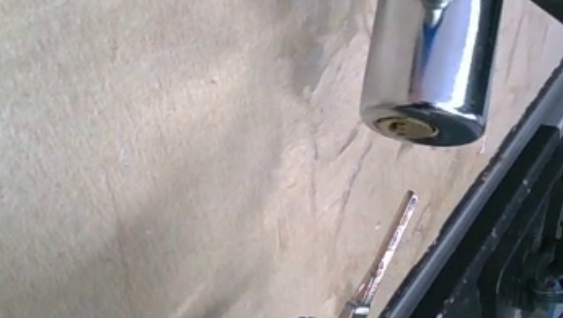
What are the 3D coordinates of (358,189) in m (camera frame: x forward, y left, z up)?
(0.217, -0.024, -0.010)

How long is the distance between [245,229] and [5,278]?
0.064m

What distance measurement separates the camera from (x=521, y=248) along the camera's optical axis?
345 mm

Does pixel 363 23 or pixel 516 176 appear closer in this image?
pixel 363 23

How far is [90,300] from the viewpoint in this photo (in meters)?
0.137

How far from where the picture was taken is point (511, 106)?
0.332 metres

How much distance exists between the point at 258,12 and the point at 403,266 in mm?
129

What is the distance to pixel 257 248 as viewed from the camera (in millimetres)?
179

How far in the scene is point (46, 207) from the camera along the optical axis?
4.96 inches

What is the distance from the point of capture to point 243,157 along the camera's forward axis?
0.552 feet

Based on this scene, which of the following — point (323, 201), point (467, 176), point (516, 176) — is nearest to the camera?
point (323, 201)

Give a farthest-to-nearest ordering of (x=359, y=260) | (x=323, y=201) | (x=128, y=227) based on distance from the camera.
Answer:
(x=359, y=260), (x=323, y=201), (x=128, y=227)

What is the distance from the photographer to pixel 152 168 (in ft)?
0.477

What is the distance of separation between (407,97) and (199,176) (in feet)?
0.172

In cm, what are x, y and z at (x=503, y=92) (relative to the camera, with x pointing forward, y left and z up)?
(31.9, -10.3, 3.1)

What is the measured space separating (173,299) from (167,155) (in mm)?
32

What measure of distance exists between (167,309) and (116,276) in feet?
0.061

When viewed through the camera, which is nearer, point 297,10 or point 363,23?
point 297,10

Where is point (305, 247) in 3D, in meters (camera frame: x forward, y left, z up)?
(0.199, -0.007, -0.025)

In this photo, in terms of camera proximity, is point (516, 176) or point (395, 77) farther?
point (516, 176)

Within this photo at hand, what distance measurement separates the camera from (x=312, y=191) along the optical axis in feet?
0.642

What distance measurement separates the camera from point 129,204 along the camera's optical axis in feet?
0.465

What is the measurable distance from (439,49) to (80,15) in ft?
0.204
